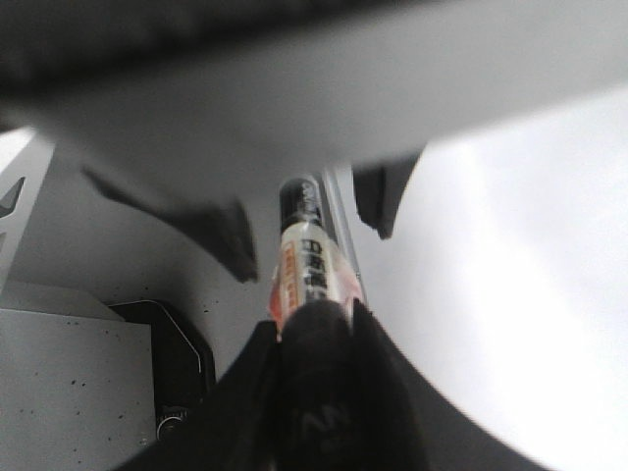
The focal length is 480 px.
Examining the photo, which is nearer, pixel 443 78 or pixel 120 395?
pixel 443 78

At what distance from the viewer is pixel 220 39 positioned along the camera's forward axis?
0.290 ft

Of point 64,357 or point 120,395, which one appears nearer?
point 64,357

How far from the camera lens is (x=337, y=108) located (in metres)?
0.11

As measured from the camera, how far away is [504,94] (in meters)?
0.12

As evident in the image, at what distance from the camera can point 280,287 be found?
0.455ft

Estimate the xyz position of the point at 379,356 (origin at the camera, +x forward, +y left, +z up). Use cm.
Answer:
(9.2, -1.3, -2.5)

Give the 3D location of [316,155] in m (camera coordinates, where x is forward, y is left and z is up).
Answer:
(0.127, -0.001, 0.018)

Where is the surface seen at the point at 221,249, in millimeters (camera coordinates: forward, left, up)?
(158, 29, -8)

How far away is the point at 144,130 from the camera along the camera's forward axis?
10.5 cm

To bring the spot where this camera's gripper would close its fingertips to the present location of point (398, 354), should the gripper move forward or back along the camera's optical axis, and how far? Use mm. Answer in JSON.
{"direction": "back", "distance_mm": 23}

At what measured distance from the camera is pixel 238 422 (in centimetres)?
7.2

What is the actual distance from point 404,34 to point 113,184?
80 mm

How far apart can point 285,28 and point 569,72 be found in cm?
7.7

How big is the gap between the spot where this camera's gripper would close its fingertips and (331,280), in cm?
2.5

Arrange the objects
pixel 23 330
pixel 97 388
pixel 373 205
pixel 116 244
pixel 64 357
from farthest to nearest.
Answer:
pixel 116 244, pixel 97 388, pixel 64 357, pixel 23 330, pixel 373 205

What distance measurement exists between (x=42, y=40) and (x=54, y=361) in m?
0.63

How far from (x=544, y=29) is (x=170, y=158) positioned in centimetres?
8.8

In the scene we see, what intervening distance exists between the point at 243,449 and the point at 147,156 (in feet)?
0.24

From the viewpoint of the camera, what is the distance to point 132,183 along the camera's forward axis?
122 mm

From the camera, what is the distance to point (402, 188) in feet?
0.52

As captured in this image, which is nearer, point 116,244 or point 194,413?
point 194,413

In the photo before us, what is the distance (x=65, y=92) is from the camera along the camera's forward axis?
9.2 cm

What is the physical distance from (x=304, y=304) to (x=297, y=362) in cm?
3.4

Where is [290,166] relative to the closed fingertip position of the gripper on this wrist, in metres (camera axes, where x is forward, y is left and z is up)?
(0.013, 0.008, 0.048)

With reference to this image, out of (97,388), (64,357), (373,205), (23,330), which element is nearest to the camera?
(373,205)

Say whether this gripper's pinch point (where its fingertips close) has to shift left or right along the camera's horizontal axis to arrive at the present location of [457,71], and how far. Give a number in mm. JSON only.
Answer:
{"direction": "right", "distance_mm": 30}
